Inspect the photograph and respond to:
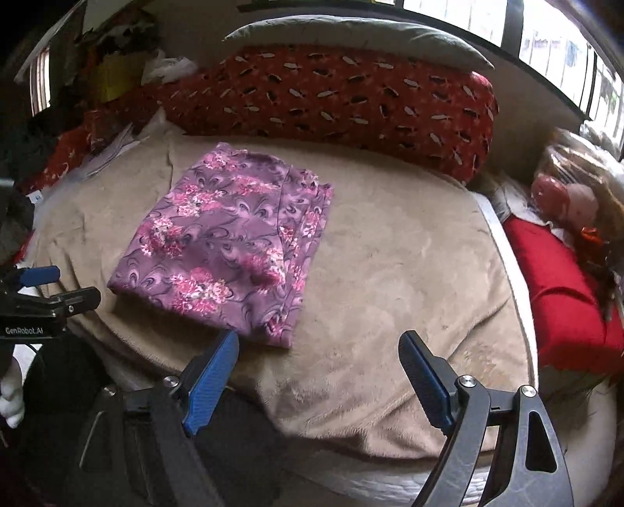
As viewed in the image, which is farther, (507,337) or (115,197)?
(115,197)

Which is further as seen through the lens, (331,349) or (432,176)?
(432,176)

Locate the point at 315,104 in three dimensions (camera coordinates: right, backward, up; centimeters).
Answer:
(0.1, -48.5, 39.3)

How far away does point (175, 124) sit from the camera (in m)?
0.58

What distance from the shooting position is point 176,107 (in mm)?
541

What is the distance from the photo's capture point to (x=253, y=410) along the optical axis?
6.69 inches

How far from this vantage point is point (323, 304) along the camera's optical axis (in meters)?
0.23

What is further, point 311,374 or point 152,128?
point 152,128

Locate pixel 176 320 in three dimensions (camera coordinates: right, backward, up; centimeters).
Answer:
(-13.4, -19.9, -5.2)

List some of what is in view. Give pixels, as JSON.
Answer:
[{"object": "red cushion", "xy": [561, 288]}, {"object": "grey pillow", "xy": [350, 36]}]

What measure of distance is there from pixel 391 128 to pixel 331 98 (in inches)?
6.31

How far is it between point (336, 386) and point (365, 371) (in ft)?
0.09

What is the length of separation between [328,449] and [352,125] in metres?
0.61

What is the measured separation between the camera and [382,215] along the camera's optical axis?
1.083 ft

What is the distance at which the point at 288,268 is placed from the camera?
0.758ft

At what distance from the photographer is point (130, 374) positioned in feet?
0.57

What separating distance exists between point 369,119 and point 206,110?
465mm

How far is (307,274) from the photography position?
9.74 inches
